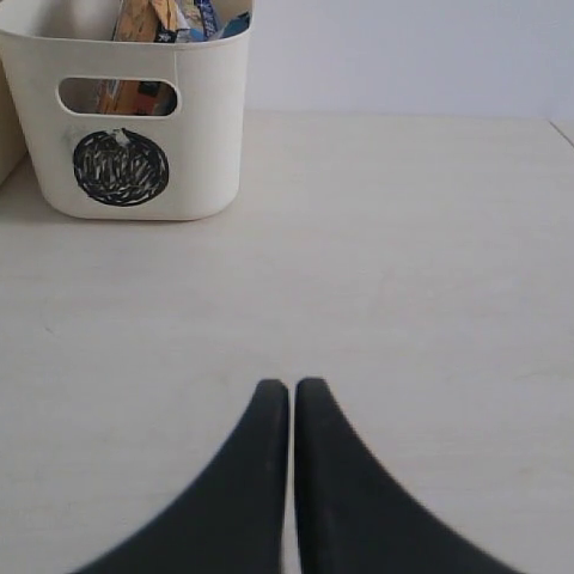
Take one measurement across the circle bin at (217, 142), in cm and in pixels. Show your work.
Physical size ≈ 15.7 cm
Edge pixels: (17, 110), (243, 110)
Apparent size = 243 - 17 = 226 px
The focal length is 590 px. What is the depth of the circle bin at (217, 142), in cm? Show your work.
Distance = focal length * physical size / apparent size = 590 * 15.7 / 226 = 41.0 cm
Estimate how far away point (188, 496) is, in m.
0.075
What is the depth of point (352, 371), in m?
0.359
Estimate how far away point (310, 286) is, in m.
0.423
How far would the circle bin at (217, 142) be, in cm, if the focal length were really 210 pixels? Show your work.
Distance = focal length * physical size / apparent size = 210 * 15.7 / 226 = 14.6 cm
